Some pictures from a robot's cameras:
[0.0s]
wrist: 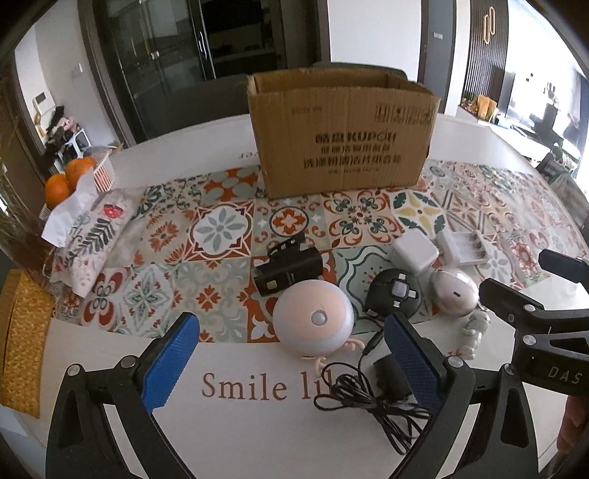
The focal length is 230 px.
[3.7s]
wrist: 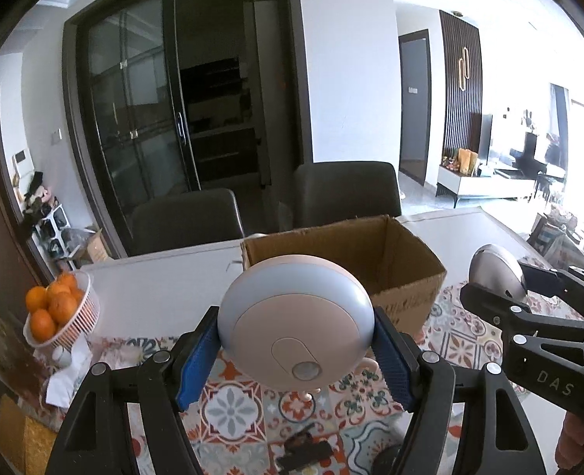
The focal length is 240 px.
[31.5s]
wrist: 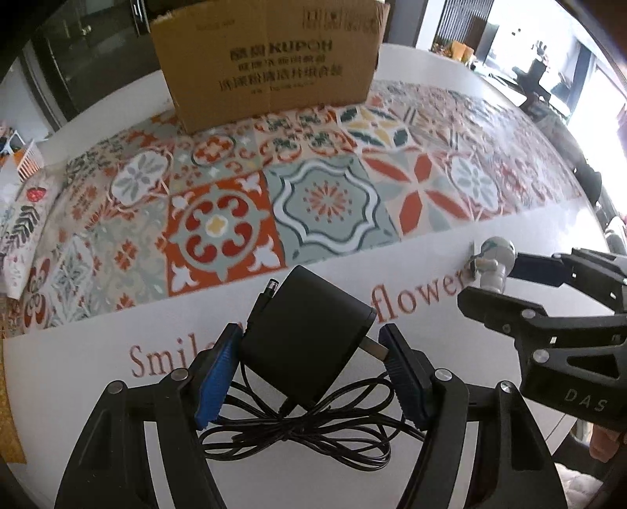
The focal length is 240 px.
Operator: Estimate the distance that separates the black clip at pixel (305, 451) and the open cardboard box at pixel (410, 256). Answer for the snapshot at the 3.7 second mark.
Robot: Approximately 291 mm.
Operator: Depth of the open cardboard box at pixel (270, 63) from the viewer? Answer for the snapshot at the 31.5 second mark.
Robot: 175 mm from the camera.
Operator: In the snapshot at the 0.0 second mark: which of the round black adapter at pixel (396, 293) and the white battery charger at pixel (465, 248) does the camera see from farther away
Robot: Looks like the white battery charger.
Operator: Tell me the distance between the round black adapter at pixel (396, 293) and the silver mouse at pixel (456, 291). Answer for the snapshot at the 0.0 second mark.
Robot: That's roughly 67 mm.
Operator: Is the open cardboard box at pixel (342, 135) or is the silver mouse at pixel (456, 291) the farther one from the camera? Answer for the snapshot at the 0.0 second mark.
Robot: The open cardboard box.
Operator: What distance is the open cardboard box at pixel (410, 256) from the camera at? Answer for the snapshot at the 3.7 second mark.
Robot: That's 309 mm.
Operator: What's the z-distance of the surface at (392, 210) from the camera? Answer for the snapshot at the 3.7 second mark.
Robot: The surface at (392, 210) sits about 786 mm away.
